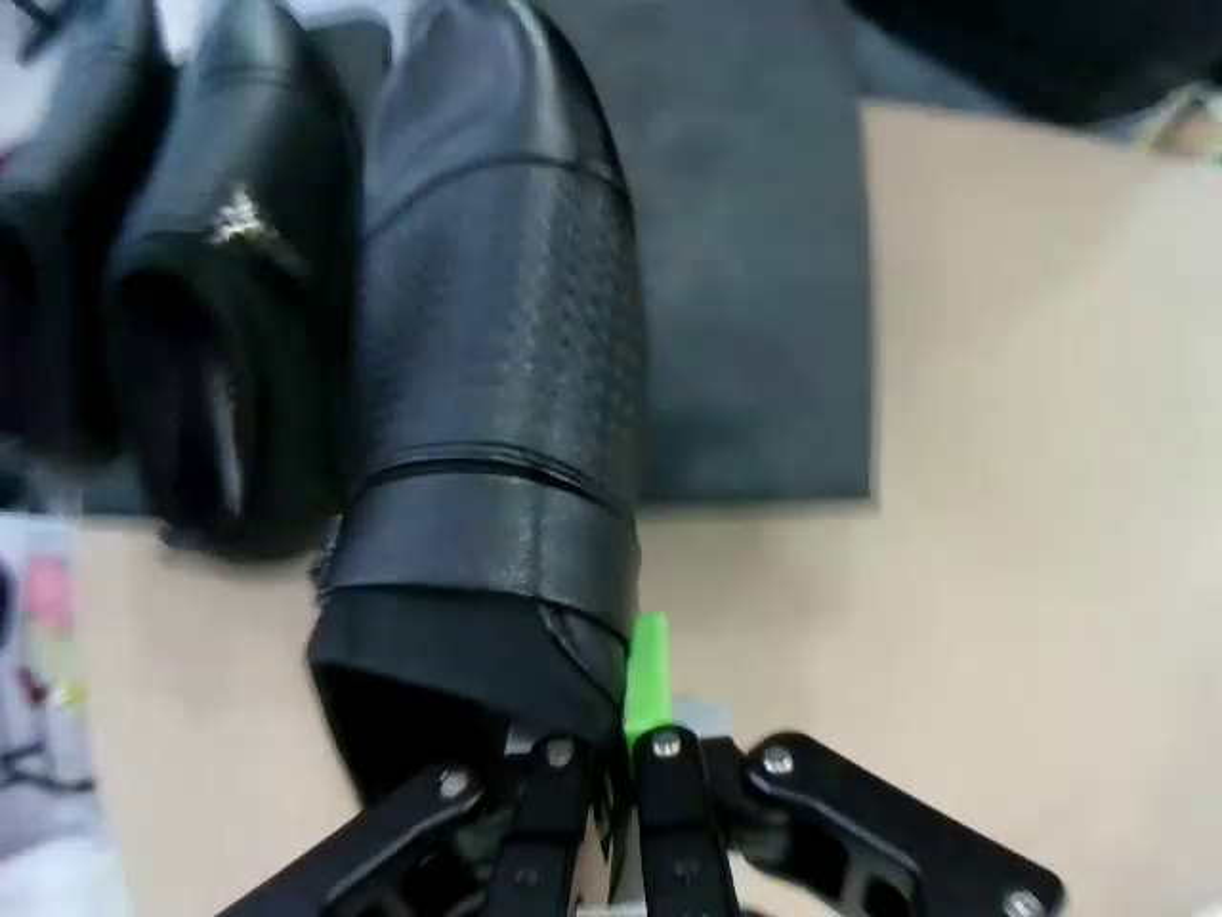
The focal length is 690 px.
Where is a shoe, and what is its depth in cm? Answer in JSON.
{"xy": [478, 597], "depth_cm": 11.4}
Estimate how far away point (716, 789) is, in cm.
10.2
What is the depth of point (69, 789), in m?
1.179
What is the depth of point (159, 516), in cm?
22.2
